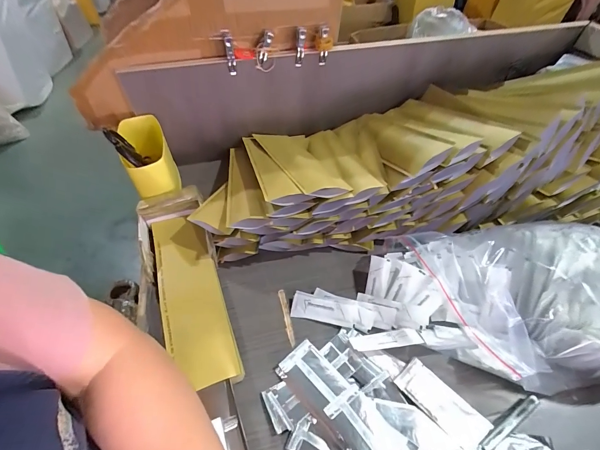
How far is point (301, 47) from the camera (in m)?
0.522
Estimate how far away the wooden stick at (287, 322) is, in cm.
43.5
